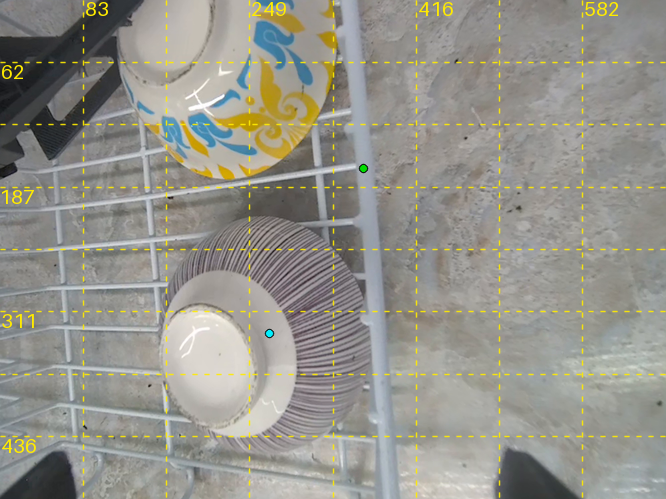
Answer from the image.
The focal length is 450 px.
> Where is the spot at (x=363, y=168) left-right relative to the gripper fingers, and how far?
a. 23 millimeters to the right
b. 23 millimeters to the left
a
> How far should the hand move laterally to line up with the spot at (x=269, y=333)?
5 millimeters to the left.
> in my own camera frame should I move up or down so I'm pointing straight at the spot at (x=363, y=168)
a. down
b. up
b
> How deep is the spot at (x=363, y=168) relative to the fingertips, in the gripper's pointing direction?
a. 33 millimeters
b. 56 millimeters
b
